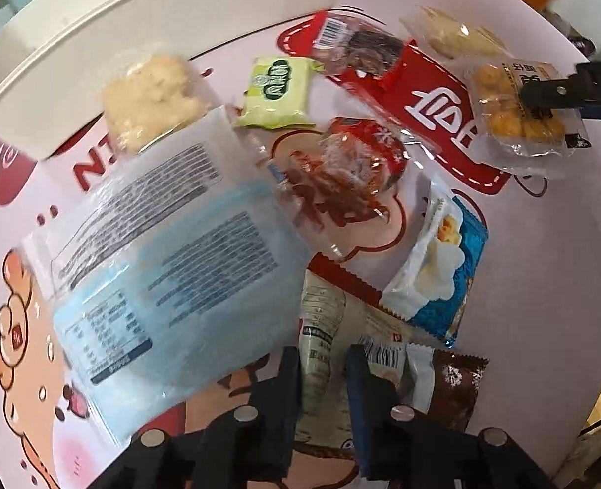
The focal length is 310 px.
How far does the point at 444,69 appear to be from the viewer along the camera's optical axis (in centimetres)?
21.0

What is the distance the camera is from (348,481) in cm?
12.3

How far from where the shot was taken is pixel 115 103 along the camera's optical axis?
15.3 centimetres

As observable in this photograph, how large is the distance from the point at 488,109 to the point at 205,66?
0.681 feet

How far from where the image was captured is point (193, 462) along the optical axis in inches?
2.30

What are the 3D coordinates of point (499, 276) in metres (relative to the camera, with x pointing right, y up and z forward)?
(0.122, -0.017, 0.158)

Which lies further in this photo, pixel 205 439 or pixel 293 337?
pixel 293 337

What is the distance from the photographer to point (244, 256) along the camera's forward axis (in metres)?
0.131

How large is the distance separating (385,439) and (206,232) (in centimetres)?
10.6

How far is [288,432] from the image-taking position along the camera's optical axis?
67mm

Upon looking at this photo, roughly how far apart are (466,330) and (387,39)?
21.4 centimetres

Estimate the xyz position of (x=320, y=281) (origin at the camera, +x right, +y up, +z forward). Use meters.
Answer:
(0.008, -0.015, 0.121)

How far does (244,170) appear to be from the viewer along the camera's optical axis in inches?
5.63

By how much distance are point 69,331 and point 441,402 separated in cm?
18.2

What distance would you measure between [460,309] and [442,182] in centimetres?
8.3

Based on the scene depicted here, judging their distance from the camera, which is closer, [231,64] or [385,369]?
[385,369]

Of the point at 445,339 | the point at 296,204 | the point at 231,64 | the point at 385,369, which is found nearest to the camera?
the point at 385,369

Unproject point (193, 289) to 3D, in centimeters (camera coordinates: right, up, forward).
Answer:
(-4.6, -1.9, 12.5)

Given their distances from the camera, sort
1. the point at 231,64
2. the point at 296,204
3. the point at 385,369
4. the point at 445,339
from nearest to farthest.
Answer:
the point at 385,369 < the point at 445,339 < the point at 296,204 < the point at 231,64

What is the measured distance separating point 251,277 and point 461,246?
10.2 cm

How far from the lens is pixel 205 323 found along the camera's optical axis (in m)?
0.123

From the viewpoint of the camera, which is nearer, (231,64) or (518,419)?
(518,419)

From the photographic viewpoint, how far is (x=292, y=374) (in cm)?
9.2
